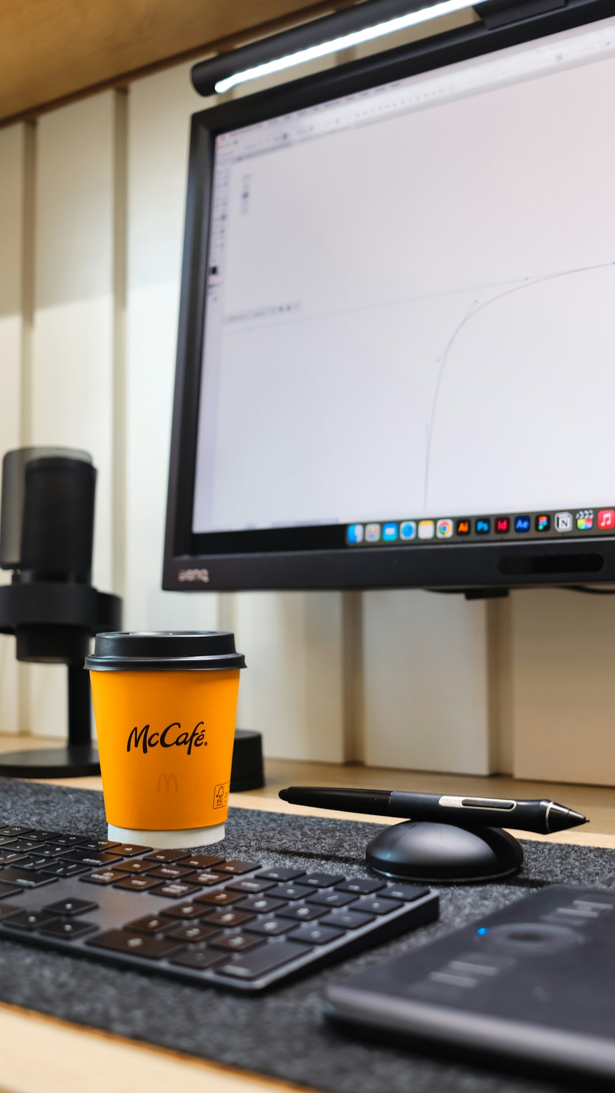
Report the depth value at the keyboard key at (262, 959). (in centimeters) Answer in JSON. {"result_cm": 56.4}
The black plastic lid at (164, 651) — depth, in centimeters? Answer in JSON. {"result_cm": 75.7}
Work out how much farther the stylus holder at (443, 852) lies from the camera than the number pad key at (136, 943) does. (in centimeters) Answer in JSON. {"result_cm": 11.0}
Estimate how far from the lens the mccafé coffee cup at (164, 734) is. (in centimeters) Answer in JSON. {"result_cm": 76.1}
